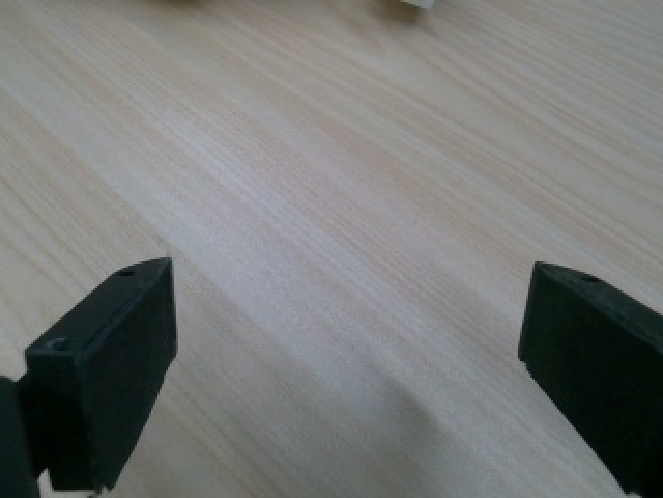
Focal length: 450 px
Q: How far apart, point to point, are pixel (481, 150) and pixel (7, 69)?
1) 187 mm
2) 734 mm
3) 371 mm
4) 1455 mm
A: 1
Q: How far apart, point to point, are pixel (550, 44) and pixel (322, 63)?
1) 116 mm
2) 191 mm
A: 1
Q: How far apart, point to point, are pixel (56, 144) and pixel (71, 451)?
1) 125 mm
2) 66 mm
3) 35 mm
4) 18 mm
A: 1
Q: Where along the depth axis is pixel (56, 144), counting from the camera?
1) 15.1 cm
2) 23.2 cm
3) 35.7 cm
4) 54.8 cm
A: 1
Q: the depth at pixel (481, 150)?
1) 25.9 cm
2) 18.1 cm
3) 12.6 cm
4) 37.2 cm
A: 2
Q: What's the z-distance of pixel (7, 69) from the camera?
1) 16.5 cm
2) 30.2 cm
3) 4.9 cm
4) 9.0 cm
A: 1
